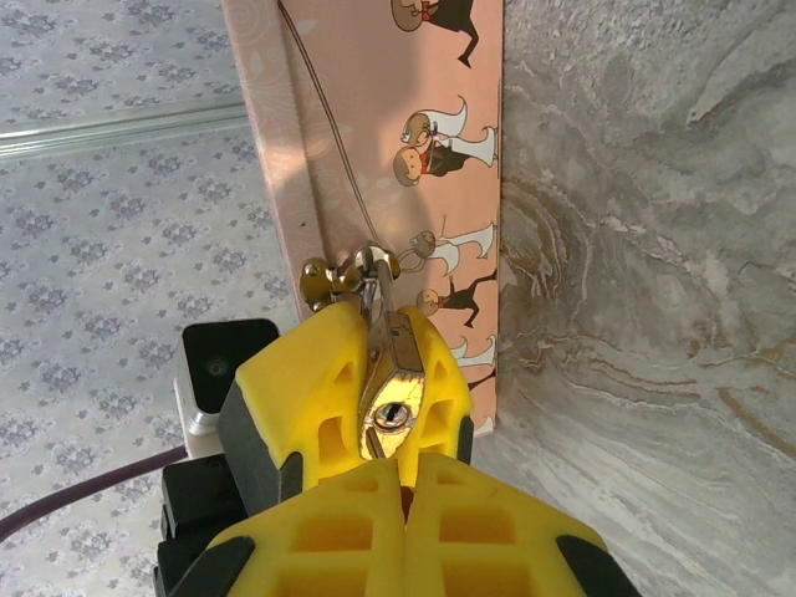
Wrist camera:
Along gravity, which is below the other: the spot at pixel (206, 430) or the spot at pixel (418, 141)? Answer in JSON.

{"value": "spot at pixel (418, 141)"}

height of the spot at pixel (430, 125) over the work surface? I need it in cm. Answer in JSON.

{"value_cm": 2.8}

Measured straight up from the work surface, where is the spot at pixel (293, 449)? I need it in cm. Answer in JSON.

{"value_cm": 9.5}

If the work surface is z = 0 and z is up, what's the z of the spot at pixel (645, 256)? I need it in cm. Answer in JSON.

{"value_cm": 0.0}

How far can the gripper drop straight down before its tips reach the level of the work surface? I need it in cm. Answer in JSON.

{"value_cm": 7.5}

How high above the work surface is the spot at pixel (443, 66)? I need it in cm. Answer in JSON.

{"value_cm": 2.3}

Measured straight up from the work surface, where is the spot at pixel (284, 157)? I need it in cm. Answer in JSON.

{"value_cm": 7.9}

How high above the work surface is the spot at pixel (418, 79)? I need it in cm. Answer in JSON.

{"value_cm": 3.2}

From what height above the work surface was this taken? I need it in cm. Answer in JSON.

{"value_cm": 8.8}

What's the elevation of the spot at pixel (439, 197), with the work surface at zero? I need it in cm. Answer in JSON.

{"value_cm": 2.6}

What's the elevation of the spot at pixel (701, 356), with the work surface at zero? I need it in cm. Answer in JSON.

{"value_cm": 0.0}

